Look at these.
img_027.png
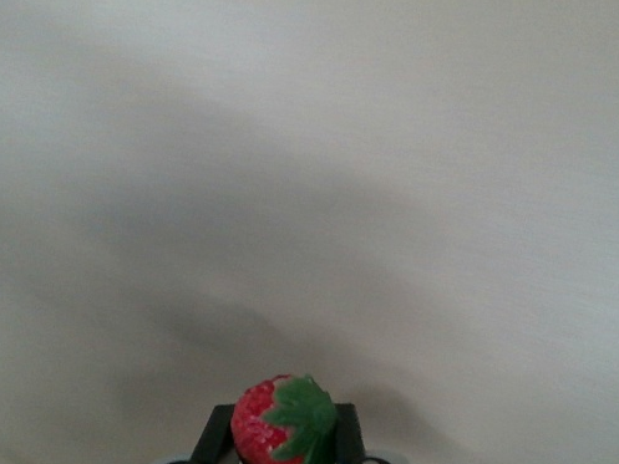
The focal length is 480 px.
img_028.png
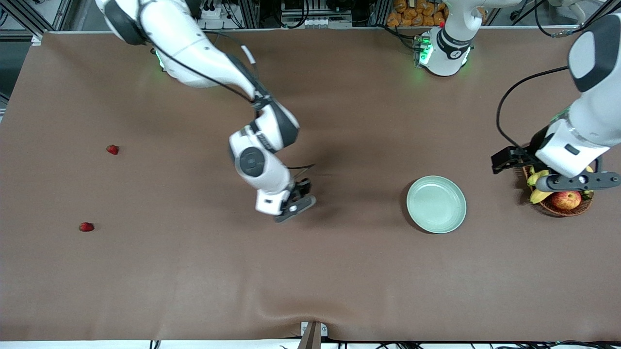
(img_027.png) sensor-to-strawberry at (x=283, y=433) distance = 13 cm
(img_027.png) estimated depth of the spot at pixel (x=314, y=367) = 20 cm
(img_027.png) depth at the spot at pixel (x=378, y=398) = 19 cm
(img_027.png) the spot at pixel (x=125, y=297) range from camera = 22 cm
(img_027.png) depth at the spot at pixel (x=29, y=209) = 24 cm
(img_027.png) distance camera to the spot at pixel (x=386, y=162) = 19 cm
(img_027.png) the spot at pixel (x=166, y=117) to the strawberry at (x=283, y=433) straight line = 15 cm
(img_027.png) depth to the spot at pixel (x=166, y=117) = 22 cm
